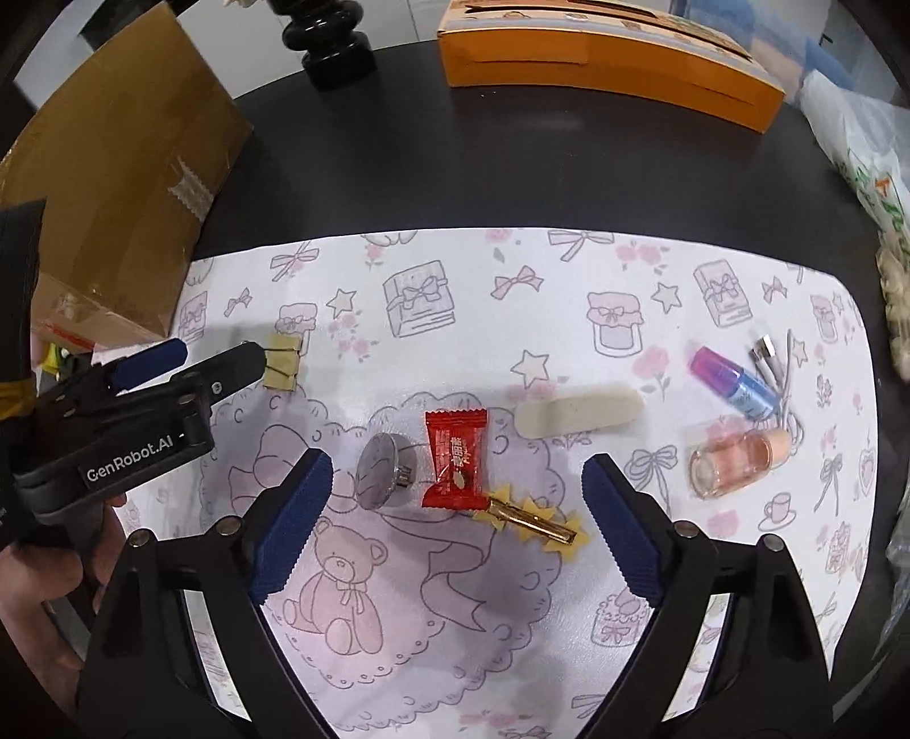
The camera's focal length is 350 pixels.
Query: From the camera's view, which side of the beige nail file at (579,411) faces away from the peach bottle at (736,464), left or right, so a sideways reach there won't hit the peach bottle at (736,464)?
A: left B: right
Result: A
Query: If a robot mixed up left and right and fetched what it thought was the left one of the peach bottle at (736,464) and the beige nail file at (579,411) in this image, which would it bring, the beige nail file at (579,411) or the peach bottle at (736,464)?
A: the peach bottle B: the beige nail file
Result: A
